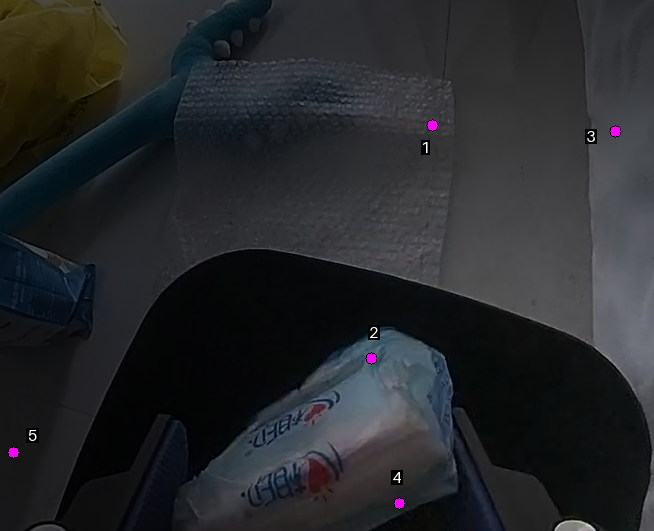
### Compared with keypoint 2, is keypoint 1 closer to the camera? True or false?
false

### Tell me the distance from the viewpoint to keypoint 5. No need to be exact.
575 mm

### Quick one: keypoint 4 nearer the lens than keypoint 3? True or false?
true

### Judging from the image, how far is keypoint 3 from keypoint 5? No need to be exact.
652 mm

